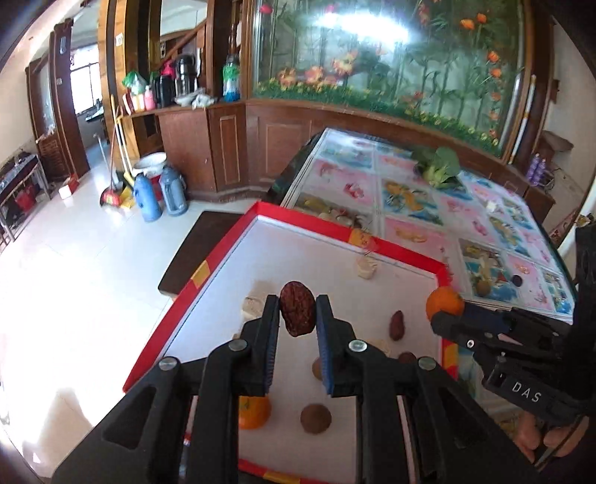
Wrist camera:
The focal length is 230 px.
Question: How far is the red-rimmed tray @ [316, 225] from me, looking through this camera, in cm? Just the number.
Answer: 27.9

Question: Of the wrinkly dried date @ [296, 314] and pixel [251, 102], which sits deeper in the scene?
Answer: pixel [251, 102]

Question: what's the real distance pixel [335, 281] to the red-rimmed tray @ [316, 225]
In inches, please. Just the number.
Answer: 2.9

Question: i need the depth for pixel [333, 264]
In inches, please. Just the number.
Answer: 10.3

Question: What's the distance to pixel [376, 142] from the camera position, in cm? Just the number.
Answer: 62.7

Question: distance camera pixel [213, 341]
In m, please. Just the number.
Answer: 0.179

